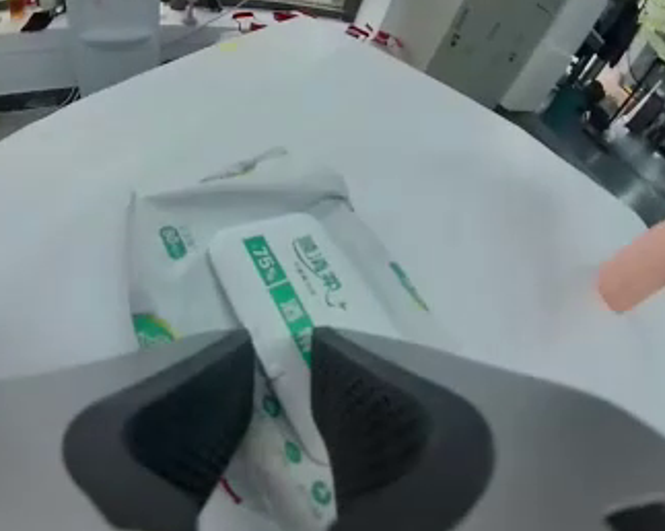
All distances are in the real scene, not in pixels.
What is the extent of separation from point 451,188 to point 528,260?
0.099 meters

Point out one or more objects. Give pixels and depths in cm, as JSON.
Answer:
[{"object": "pack", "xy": [208, 239], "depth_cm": 13.6}]

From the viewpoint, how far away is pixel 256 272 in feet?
0.443

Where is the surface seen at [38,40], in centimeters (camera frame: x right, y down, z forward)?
(-110.7, -77.7, 62.8)

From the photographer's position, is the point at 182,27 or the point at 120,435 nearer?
the point at 120,435

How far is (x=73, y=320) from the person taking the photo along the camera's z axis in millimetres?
127

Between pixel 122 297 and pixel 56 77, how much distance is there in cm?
140.2

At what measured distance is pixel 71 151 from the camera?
158 millimetres

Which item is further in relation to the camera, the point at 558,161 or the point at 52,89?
the point at 52,89

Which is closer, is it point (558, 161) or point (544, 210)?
point (544, 210)

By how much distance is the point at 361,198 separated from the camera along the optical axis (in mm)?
240

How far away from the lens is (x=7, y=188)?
12.9 centimetres

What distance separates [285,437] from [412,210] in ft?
0.634

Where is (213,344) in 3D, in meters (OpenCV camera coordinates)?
(-0.038, 0.028, 0.100)

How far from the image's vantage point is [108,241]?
14.9cm

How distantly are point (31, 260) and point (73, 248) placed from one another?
2.5 cm

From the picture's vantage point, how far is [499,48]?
4.337ft

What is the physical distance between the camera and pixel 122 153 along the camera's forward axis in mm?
175
